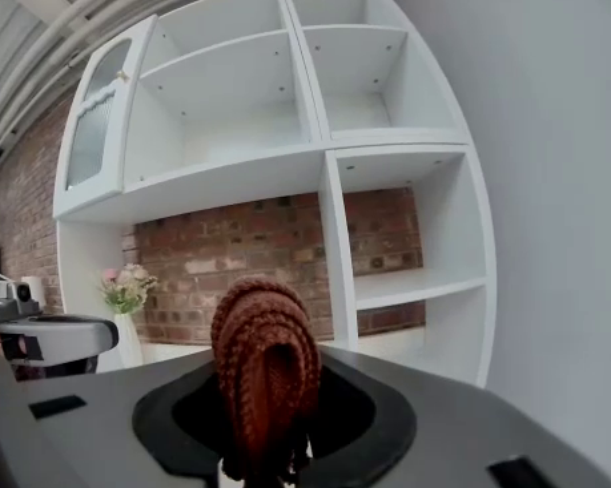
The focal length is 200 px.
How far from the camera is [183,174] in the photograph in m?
0.31

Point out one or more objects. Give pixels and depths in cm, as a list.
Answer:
- cloth [268,372]: 6.2 cm

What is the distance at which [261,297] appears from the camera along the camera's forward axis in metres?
0.07

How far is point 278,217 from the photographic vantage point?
0.62 metres

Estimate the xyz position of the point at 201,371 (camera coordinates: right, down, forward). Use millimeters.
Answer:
(-39, 50, 63)

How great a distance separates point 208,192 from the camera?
420 millimetres

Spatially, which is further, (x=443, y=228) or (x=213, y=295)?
(x=213, y=295)

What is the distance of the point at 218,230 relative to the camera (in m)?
0.62

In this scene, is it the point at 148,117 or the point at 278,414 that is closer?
the point at 278,414

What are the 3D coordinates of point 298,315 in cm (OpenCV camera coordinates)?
(-0.2, 2.7, 7.2)

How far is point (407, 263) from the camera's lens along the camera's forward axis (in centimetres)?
62.9

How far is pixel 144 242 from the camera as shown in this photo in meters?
0.61

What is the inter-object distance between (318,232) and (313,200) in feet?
0.33

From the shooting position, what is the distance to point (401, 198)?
0.63 m

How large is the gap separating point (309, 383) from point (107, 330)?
17.1 cm

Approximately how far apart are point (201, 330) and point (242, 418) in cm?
69.2

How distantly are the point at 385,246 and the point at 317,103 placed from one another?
466mm
